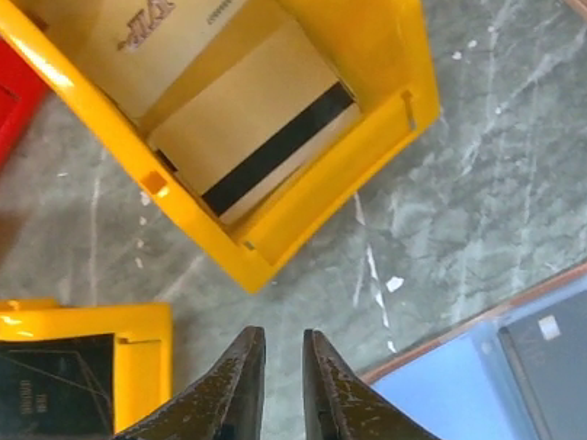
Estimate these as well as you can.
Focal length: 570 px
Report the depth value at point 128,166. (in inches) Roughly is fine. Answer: about 8 inches
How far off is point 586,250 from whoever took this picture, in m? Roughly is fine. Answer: about 0.30 meters
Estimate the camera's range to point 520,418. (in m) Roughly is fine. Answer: about 0.28 meters
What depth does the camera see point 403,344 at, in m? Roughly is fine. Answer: about 0.28 meters
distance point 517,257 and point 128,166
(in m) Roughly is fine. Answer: about 0.20 meters
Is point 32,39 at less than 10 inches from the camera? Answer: yep
